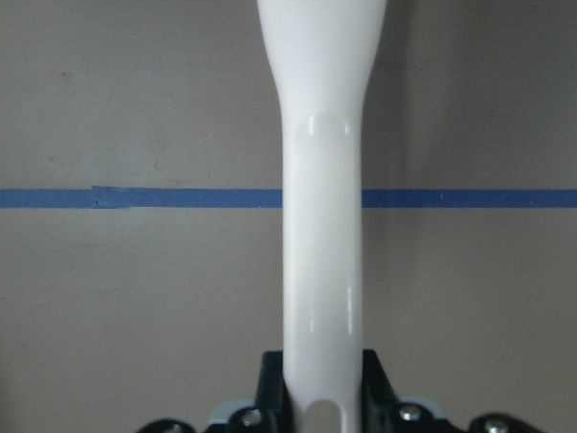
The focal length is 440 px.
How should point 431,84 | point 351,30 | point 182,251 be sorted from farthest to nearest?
point 182,251 → point 431,84 → point 351,30

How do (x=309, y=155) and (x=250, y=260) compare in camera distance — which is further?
(x=250, y=260)

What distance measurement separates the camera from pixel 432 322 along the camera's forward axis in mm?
250

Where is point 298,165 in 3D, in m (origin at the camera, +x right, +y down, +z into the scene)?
(0.003, -0.016, 0.140)

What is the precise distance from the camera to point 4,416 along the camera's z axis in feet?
0.86

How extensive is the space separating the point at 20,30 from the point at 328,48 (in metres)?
0.14

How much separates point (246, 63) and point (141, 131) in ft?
0.19

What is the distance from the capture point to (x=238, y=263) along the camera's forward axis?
0.765 feet

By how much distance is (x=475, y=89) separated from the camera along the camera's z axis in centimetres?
20.6

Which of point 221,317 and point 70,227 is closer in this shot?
point 70,227

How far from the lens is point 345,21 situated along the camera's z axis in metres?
0.14

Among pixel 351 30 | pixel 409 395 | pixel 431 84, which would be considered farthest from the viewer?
pixel 409 395

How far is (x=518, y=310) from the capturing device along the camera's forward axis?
24.9 cm

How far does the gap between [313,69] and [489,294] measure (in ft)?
0.57

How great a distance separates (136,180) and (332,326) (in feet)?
0.42

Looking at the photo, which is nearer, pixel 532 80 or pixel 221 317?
pixel 532 80

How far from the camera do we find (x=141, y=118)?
0.675ft

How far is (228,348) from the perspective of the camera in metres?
0.25

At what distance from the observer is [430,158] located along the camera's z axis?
0.22 meters

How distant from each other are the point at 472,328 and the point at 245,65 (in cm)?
18.8

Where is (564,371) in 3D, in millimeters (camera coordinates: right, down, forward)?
(166, 93, 265)

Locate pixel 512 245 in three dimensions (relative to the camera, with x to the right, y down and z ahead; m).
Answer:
(0.119, 0.016, 0.235)

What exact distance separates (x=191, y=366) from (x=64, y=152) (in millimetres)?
134
